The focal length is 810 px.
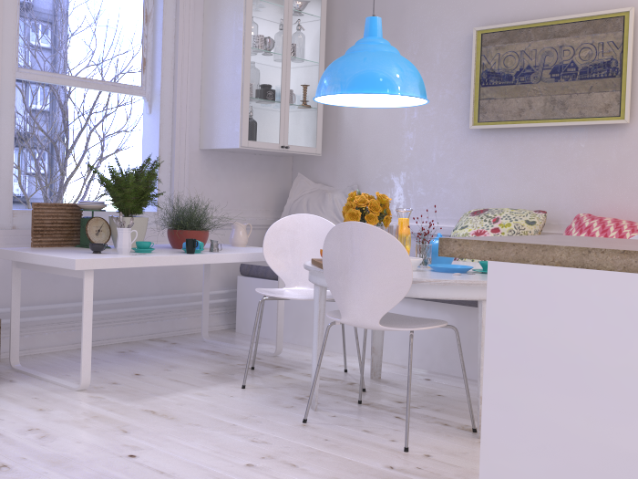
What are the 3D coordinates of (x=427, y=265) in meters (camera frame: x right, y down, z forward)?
(0.49, 0.12, 3.70)

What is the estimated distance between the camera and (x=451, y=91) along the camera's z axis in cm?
524

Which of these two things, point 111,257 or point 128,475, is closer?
point 128,475

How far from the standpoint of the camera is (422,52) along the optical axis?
5.38 meters

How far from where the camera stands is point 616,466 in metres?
1.69

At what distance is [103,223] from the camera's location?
4.34 meters

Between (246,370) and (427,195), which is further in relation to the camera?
(427,195)

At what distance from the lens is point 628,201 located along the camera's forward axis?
454 centimetres

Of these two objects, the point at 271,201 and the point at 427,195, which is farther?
the point at 271,201

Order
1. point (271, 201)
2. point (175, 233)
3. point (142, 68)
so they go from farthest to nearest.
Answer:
point (271, 201) → point (142, 68) → point (175, 233)

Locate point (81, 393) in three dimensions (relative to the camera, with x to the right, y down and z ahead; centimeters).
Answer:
(-108, 70, 367)

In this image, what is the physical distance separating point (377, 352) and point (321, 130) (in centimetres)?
207

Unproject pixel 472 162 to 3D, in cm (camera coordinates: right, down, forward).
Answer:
(97, -49, 516)

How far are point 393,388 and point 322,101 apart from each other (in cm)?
148

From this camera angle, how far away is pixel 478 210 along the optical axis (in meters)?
4.92

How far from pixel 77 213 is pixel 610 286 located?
3307 millimetres

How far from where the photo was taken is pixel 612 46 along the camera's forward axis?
4516 millimetres

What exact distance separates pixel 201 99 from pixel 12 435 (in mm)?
2943

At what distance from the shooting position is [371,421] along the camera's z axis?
3435 mm

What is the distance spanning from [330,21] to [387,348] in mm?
2540

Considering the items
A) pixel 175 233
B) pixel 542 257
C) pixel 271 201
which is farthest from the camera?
pixel 271 201

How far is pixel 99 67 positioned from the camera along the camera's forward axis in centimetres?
495

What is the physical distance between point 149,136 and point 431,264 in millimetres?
2318
